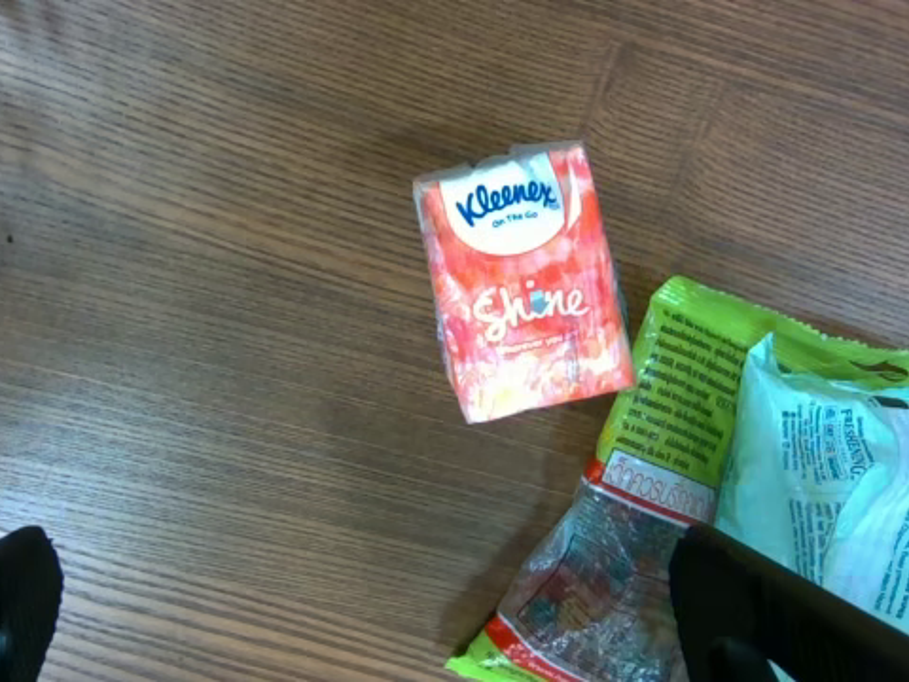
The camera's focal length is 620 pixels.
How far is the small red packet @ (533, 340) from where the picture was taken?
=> 180mm.
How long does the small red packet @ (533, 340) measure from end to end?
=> 73mm.
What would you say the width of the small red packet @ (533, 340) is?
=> 50mm.
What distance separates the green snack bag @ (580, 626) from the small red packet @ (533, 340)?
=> 109mm.
